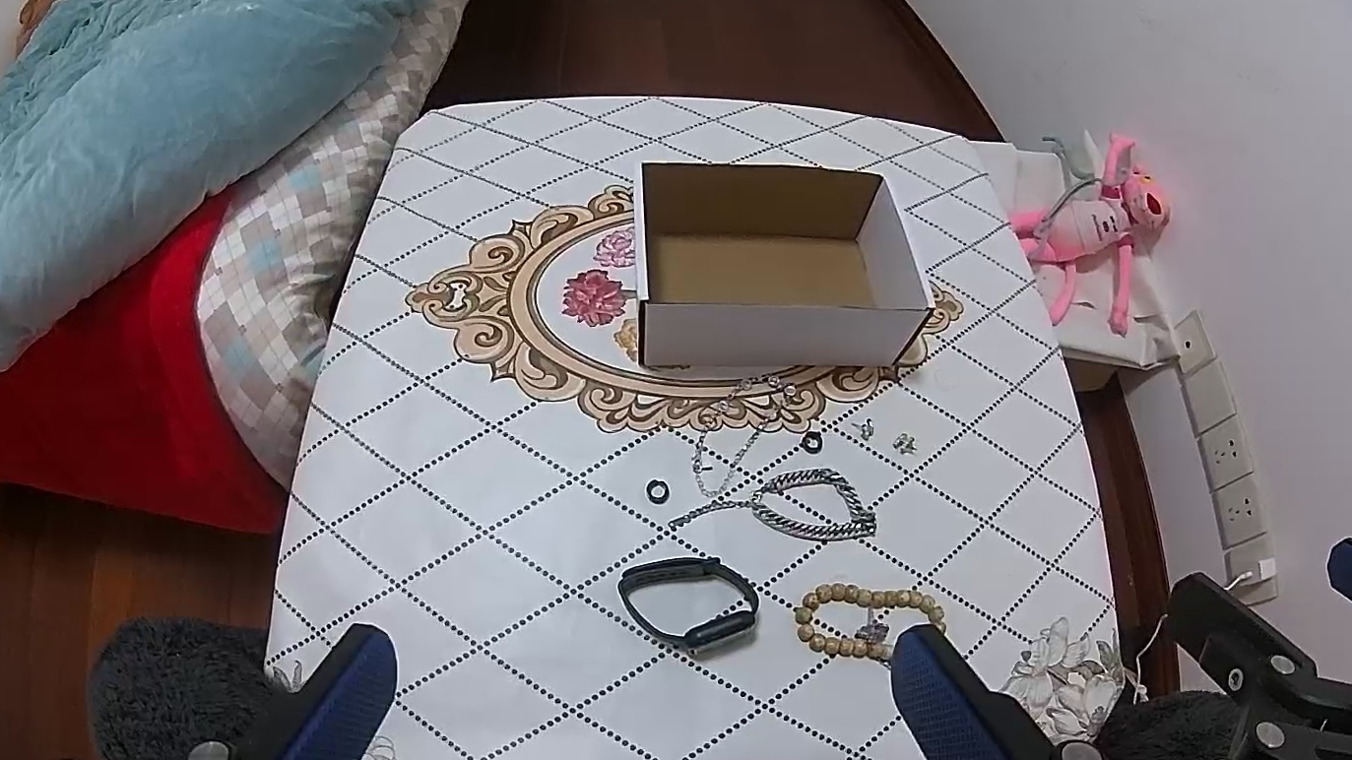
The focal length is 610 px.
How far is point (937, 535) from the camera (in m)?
0.348
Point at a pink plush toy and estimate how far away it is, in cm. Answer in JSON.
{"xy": [1064, 234], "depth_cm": 73.0}
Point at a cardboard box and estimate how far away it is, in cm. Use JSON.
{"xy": [758, 265], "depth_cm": 41.8}
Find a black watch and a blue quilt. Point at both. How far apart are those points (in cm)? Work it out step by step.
Black watch: pixel (731, 625), depth ≈ 31.9 cm
Blue quilt: pixel (194, 52), depth ≈ 32.3 cm
Difference across the image ≈ 61.4 cm
Depth difference = 32.3 - 31.9 = 0.4 cm
Straight-line distance = √(difference across the image² + depth difference²) = √(61.4² + 0.4²) = 61.4 cm
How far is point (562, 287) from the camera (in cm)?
41.2
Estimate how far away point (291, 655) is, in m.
0.314
